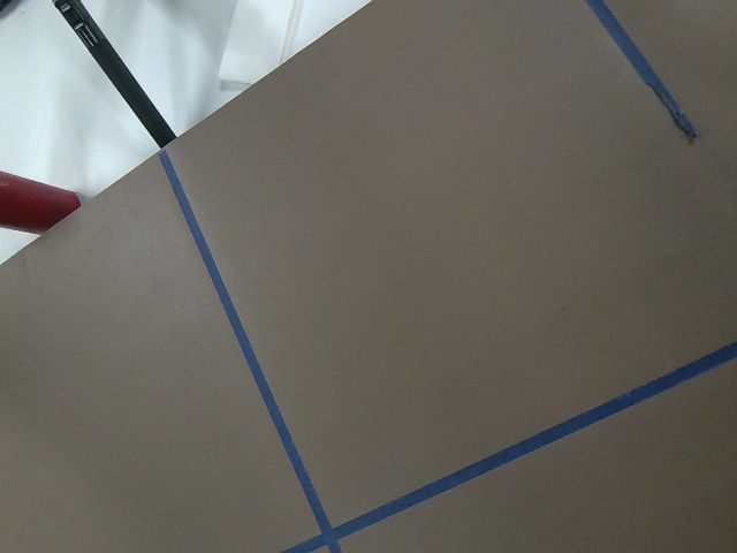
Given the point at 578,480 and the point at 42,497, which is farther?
the point at 42,497

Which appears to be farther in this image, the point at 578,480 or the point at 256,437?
the point at 256,437

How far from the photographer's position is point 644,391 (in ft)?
1.295

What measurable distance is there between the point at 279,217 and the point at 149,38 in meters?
0.367

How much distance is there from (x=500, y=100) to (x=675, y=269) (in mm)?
189

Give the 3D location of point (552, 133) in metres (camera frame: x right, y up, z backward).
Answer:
(0.146, 0.117, -0.428)

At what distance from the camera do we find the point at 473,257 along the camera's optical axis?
1.439ft

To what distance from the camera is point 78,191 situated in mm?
687

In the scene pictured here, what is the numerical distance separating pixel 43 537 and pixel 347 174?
481mm

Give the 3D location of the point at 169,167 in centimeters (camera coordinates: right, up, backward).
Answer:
(-19.7, 11.1, -53.1)

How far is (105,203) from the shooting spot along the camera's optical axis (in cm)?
55.2

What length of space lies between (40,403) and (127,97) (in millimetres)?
340

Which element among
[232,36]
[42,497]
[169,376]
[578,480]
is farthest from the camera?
[232,36]

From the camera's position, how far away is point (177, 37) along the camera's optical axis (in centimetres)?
66.3

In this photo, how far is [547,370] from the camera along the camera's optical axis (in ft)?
1.363

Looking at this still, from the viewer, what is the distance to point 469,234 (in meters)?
0.441

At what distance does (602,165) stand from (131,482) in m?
0.511

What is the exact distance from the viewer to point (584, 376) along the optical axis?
40.8 centimetres

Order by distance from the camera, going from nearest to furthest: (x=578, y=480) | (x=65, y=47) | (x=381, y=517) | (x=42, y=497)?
(x=578, y=480) < (x=381, y=517) < (x=42, y=497) < (x=65, y=47)

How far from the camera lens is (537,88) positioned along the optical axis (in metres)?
0.434

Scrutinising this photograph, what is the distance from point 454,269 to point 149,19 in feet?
1.748

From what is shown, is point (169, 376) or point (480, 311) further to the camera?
point (169, 376)

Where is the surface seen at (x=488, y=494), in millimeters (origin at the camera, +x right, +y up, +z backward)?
(94, -169, -421)
